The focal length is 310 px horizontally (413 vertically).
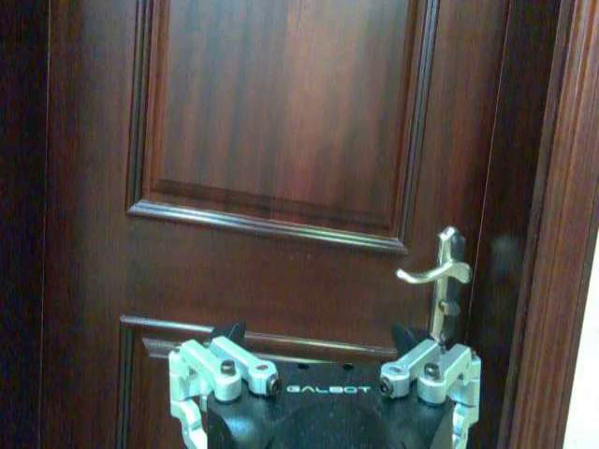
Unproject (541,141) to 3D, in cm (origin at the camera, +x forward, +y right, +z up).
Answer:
(39.4, 30.7, 8.3)

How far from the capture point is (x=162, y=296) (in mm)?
462

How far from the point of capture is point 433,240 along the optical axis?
1.594 ft

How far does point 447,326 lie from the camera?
484 mm

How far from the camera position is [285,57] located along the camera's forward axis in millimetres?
454

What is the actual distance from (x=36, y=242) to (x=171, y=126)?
0.730 ft

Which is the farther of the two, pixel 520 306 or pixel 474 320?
pixel 474 320

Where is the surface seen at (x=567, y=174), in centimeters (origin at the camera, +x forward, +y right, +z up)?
(38.0, 32.9, 4.9)

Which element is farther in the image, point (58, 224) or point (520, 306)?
point (58, 224)

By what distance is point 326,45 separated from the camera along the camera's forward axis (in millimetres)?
456

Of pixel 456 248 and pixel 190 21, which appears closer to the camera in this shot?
pixel 190 21

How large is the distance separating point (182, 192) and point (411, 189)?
352 mm

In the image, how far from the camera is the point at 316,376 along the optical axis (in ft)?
0.429

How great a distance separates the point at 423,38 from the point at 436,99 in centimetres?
7.2

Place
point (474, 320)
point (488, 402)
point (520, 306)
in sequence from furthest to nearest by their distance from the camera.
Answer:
point (474, 320), point (488, 402), point (520, 306)

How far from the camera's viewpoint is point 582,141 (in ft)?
1.236

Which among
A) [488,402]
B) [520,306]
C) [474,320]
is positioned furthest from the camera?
[474,320]

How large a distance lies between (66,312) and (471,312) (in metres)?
0.624

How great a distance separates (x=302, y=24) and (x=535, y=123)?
0.337 m

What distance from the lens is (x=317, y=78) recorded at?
18.05 inches

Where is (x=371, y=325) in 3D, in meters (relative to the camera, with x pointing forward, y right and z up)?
(0.487, 0.106, -0.118)

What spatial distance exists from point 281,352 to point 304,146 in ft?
0.802

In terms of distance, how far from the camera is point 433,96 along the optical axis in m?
0.471
